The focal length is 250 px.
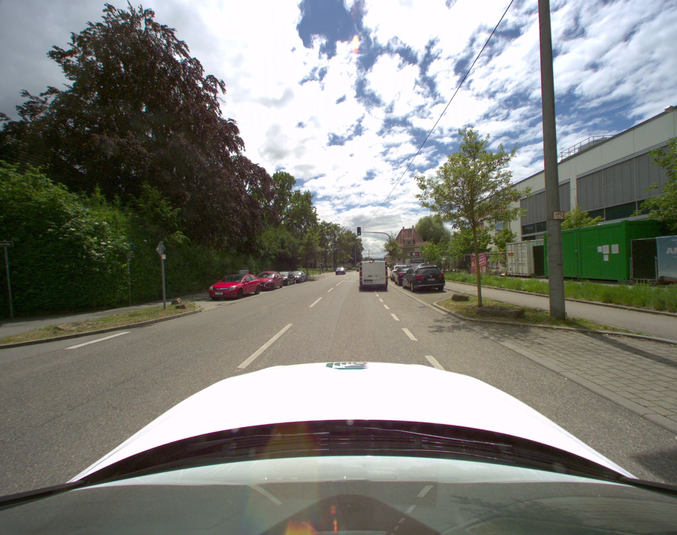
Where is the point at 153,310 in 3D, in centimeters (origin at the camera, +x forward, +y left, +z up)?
(996, 746, -173)

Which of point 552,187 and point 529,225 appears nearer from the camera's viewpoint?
point 552,187

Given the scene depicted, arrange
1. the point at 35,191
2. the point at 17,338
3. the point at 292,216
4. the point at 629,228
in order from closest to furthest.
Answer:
1. the point at 17,338
2. the point at 35,191
3. the point at 629,228
4. the point at 292,216

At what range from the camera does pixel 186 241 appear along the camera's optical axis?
15.3m

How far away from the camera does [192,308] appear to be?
10611 millimetres

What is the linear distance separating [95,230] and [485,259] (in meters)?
28.4

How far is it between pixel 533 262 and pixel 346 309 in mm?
16625

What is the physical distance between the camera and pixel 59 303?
401 inches

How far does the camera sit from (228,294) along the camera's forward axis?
46.4ft

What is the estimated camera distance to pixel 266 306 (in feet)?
33.8

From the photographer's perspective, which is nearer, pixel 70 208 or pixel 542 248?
pixel 70 208

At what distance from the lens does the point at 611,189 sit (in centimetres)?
2138

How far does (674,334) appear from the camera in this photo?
4476 millimetres

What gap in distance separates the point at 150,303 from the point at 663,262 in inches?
920

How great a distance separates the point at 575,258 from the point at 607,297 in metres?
9.09

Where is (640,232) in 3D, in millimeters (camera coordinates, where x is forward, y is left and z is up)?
(11860, -13902, 1553)

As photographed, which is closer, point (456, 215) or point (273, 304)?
point (456, 215)

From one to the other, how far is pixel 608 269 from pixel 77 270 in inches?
962

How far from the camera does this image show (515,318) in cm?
640

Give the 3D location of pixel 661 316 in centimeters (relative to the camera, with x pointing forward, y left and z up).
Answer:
(579, -729, -114)

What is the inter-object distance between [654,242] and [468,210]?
363 inches

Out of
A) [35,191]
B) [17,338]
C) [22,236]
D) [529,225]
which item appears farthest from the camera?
[529,225]

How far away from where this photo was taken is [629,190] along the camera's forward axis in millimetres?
19995
